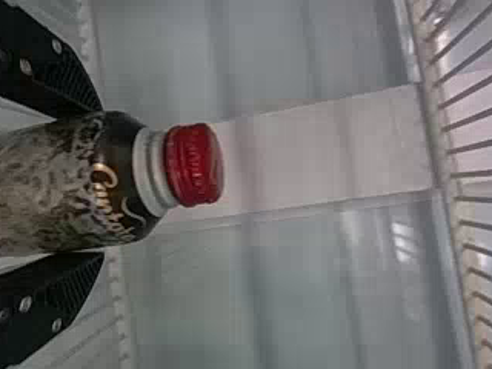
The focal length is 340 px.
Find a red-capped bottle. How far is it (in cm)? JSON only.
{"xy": [68, 185], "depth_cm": 13.7}
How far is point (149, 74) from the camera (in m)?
0.322
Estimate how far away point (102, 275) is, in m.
0.292
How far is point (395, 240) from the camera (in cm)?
27.2
